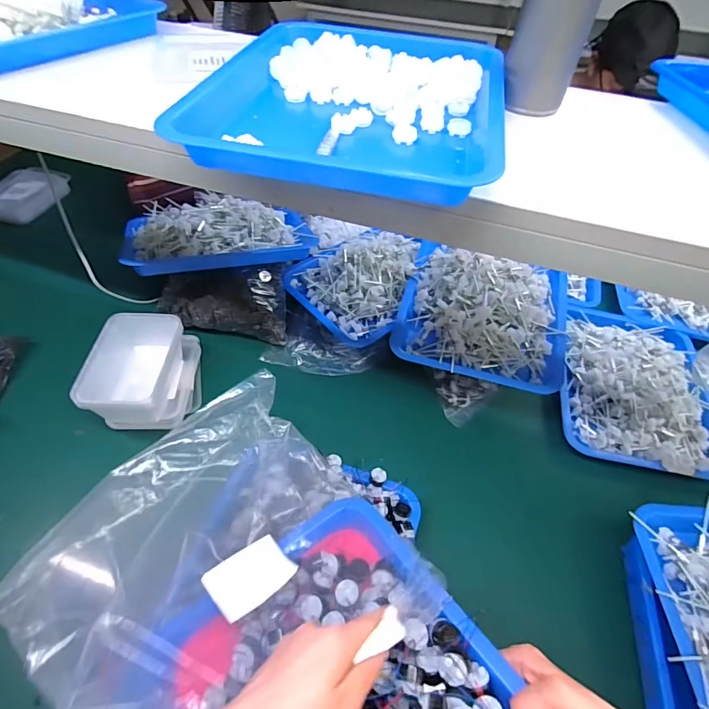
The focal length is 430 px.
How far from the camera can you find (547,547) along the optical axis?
2.072 ft

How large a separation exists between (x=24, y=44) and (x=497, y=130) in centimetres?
51.3

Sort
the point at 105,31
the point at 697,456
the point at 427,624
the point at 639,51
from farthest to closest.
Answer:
1. the point at 639,51
2. the point at 697,456
3. the point at 105,31
4. the point at 427,624

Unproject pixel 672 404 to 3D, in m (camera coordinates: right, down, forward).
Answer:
(0.487, 0.077, 0.661)

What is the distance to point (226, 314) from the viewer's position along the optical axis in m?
0.75

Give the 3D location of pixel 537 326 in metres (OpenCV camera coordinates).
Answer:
(0.288, -0.045, 0.680)

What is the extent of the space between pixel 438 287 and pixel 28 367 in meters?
0.68

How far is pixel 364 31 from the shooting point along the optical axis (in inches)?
19.62

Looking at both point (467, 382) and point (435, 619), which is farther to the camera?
point (467, 382)

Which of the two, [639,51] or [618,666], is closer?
[618,666]

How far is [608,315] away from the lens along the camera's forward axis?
2.732ft

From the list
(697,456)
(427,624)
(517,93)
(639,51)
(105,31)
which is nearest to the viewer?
(427,624)

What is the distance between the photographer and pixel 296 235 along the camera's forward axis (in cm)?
81.7

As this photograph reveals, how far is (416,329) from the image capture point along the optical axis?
70.1 centimetres

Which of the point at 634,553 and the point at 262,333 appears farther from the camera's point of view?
the point at 262,333

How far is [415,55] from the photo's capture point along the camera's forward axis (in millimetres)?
491

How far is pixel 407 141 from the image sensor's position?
38.2 cm

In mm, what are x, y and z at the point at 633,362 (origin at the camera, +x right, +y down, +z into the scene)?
(460, 14, 711)

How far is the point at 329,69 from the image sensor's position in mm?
469

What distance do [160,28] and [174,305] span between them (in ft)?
1.29

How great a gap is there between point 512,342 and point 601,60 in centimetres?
92.9

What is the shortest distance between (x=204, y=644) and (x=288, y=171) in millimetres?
440

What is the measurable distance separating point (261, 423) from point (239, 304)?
0.28m
